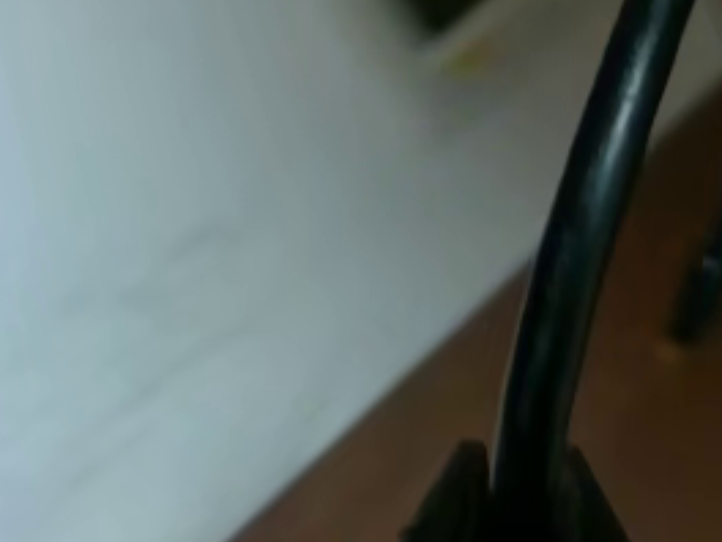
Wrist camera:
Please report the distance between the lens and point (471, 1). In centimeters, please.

Roughly 51.6 centimeters

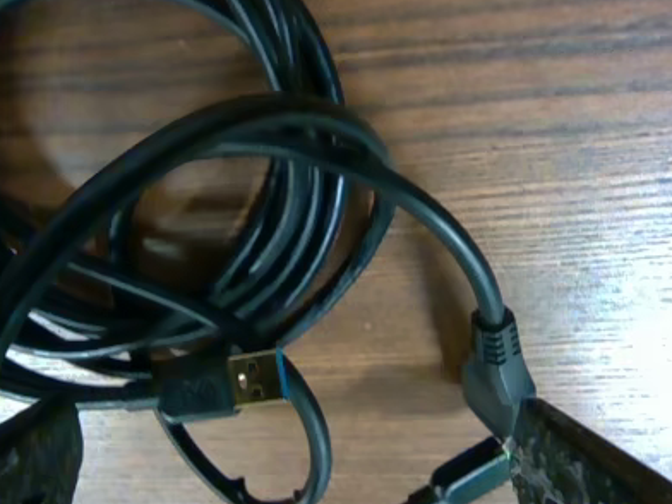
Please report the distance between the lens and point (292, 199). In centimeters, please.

Roughly 13.4 centimeters

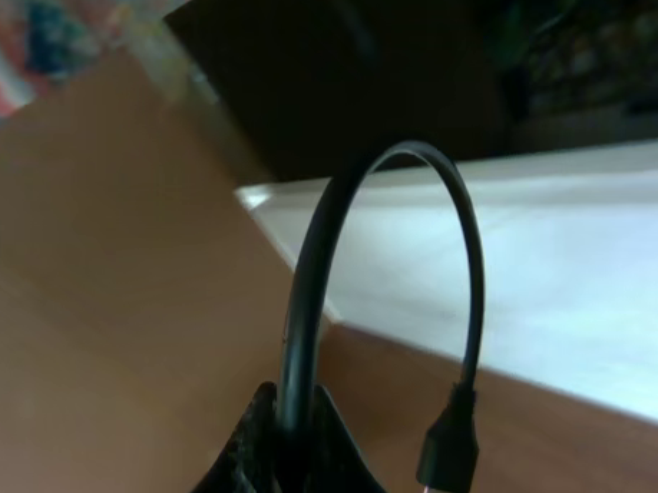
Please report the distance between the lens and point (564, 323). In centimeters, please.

Roughly 61.0 centimeters

